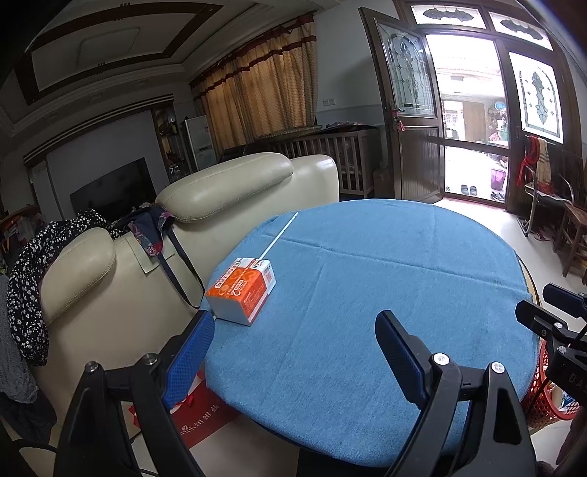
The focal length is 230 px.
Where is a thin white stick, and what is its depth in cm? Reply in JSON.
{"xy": [284, 229], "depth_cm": 74.5}
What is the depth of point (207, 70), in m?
3.04
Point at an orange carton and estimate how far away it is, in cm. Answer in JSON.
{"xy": [239, 294], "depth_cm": 39.1}
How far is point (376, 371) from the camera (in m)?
0.28
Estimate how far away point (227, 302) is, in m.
0.39
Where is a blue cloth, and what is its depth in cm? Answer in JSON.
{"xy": [308, 371], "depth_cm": 30.9}
